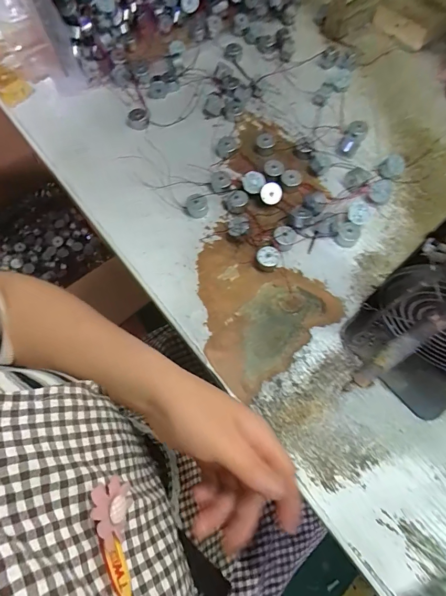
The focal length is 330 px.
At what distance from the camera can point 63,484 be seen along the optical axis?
193 mm

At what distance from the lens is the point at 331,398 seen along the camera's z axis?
0.300 m

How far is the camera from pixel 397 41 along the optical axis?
19.36 inches

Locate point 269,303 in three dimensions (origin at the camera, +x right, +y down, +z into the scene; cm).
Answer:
(4.7, 0.6, 33.9)

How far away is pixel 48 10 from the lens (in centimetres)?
40.6

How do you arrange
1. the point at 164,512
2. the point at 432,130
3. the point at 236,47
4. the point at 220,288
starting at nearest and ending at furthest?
1. the point at 164,512
2. the point at 220,288
3. the point at 432,130
4. the point at 236,47

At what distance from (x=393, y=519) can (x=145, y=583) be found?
0.631ft

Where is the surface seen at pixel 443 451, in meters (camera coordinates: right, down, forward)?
(0.188, 0.130, 0.283)

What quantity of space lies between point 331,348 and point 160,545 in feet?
0.690

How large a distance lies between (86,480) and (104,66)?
504mm

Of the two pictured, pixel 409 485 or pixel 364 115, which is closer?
pixel 409 485

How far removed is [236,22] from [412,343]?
532 millimetres

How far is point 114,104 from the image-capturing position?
446 mm

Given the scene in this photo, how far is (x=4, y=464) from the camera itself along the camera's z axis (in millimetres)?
176

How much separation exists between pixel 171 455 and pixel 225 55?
539 millimetres

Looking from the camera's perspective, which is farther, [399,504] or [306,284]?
[306,284]

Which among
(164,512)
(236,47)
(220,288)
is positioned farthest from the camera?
(236,47)

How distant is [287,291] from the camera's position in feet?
1.125

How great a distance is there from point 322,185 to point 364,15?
0.343 meters

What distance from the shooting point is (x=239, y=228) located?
0.349 meters

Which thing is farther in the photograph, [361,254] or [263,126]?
[263,126]

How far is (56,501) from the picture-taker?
18.8 centimetres

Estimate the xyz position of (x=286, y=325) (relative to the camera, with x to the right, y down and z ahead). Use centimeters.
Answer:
(6.2, 2.7, 32.9)
